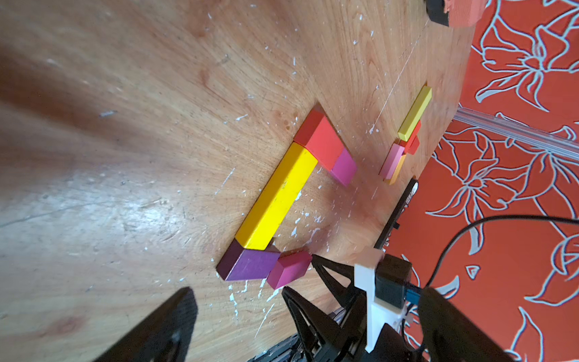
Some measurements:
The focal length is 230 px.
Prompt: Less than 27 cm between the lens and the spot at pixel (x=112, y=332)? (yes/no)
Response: yes

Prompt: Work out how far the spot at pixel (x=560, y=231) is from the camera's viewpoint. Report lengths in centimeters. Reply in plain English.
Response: About 59 cm from the camera.

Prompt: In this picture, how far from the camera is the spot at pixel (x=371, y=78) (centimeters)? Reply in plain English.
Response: Its depth is about 24 cm.

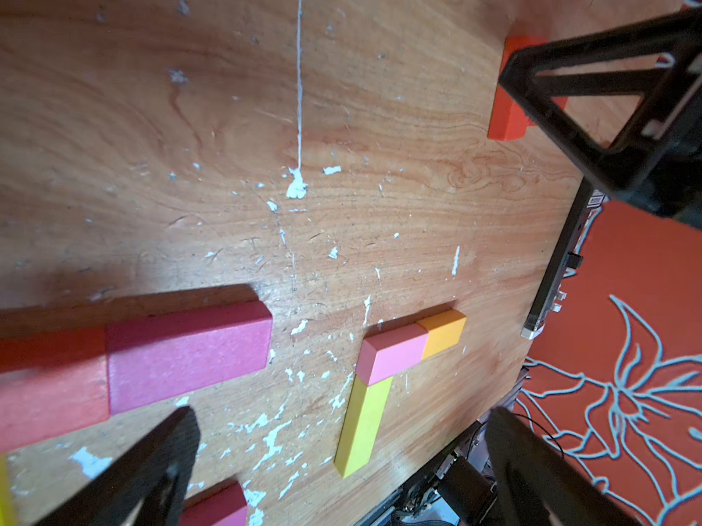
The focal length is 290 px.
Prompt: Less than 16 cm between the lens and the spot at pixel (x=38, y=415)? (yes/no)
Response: yes

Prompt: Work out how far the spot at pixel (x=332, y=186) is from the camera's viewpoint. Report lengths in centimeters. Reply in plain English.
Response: About 15 cm from the camera.

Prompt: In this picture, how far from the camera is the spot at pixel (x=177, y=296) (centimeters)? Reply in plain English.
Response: Its depth is about 12 cm.

